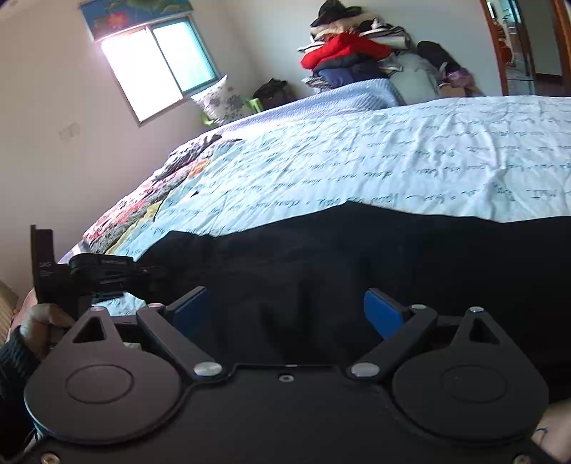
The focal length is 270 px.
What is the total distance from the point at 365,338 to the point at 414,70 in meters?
2.099

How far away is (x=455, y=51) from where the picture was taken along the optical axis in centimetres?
158.2

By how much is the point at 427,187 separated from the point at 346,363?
0.801 ft

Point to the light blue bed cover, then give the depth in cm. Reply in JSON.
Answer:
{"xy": [393, 157], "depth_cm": 41.0}

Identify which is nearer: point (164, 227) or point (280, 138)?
point (164, 227)

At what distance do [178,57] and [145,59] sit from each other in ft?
1.266

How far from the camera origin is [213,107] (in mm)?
2310

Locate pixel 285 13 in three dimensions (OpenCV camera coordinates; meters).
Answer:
(-0.047, -2.356, 2.146)

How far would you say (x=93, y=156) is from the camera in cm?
172.3

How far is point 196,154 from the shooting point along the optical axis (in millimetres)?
1281

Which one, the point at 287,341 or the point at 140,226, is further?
the point at 140,226

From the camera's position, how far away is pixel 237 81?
106.83 inches

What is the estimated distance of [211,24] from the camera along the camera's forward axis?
232.0cm

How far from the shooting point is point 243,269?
31.6cm

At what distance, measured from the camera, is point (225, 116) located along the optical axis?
7.660ft

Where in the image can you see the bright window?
(157, 68)

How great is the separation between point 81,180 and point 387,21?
298.0 cm

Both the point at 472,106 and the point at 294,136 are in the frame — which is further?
the point at 294,136

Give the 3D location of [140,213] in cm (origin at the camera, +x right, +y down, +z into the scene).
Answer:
(-59.0, -7.7, 94.0)
